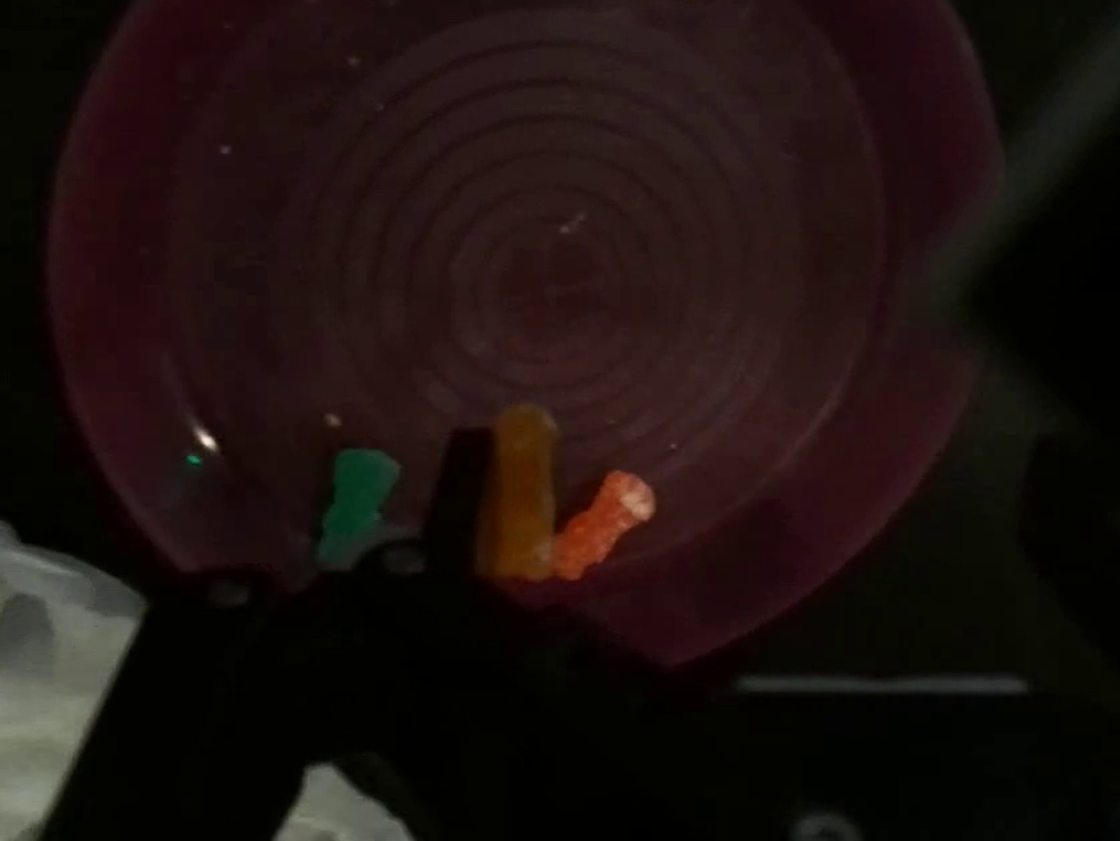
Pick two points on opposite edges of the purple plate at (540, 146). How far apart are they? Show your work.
Physical size ~ 16.9 cm
Edge pixels: (61, 163), (895, 293)
Size in the image = sqrt((895 - 61)**2 + (293 - 163)**2) = 844 px
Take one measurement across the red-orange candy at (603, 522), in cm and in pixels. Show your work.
Physical size ~ 3.3 cm
Edge pixels: (548, 577), (644, 482)
Size in the image = sqrt((644 - 548)**2 + (577 - 482)**2) = 135 px
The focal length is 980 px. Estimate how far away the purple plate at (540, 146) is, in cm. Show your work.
Distance from the camera = focal length * physical size / size in the image = 980 * 16.9 / 844 = 19.6 cm
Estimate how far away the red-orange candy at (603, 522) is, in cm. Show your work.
Distance from the camera = focal length * physical size / size in the image = 980 * 3.3 / 135 = 24.0 cm
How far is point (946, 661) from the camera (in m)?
0.275
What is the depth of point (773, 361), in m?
0.226
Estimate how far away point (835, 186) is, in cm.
21.1
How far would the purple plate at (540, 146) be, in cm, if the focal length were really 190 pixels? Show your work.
Distance from the camera = focal length * physical size / size in the image = 190 * 16.9 / 844 = 3.8 cm
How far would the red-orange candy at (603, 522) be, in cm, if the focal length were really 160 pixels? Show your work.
Distance from the camera = focal length * physical size / size in the image = 160 * 3.3 / 135 = 3.9 cm
